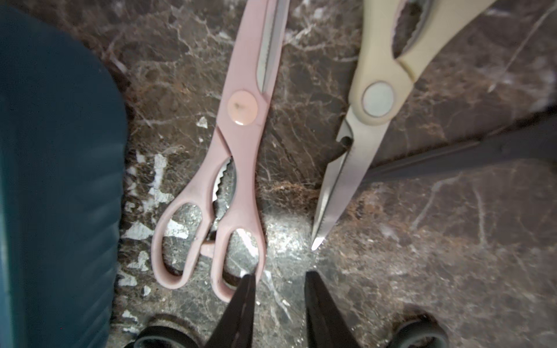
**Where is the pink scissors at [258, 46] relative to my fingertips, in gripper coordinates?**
left: 1.0 centimeters, then up: 9.7 centimeters, then forward: 5.1 centimeters

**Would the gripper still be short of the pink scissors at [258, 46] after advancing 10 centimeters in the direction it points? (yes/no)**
no

